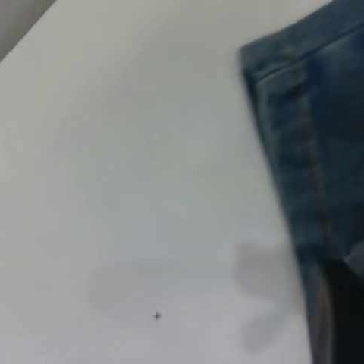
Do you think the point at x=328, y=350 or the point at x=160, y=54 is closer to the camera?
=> The point at x=328, y=350.
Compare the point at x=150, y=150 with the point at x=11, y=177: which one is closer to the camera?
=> The point at x=150, y=150.
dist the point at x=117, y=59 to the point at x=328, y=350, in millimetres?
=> Estimated: 162 millimeters.
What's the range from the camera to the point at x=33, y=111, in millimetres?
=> Its depth is about 252 millimeters.
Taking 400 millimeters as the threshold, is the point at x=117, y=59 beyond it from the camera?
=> no
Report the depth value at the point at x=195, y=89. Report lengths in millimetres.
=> Roughly 202 millimeters from the viewpoint.
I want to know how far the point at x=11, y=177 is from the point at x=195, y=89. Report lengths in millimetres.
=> I'd say 120 millimeters.
